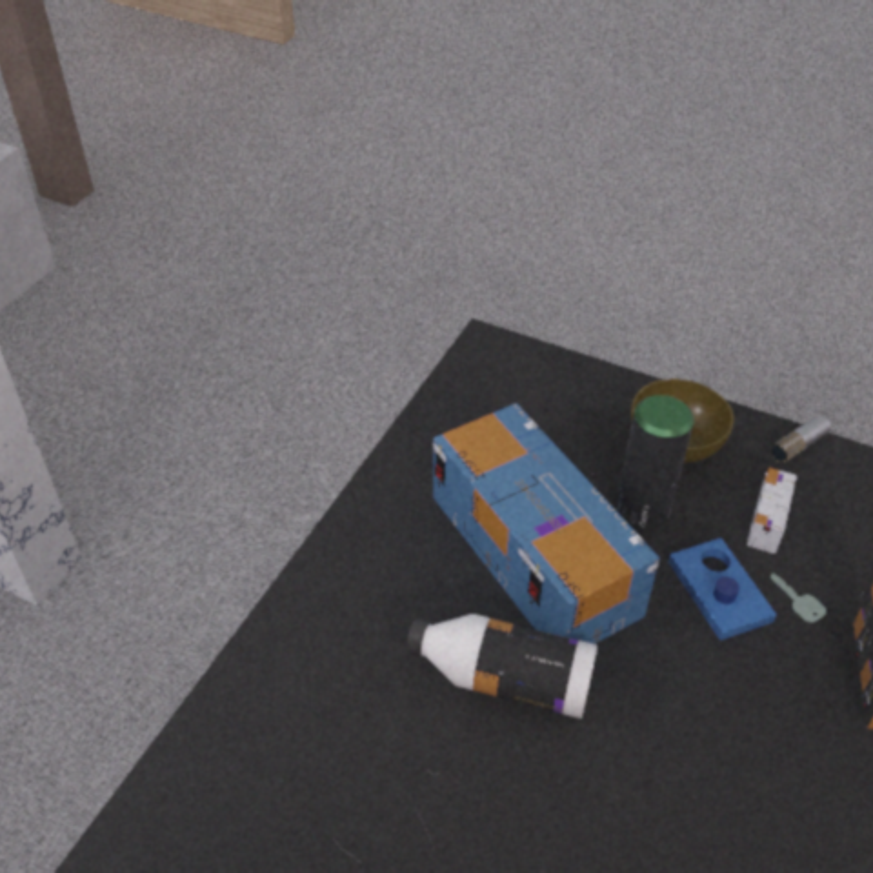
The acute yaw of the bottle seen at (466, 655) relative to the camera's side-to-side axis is 17 deg.
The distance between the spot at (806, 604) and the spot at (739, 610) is 0.067 m.
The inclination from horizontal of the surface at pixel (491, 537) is 90 deg.
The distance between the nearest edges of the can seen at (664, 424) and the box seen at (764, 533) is 0.077 m.
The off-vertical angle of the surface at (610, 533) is 90 deg.
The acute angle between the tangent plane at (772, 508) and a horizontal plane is 0 deg.
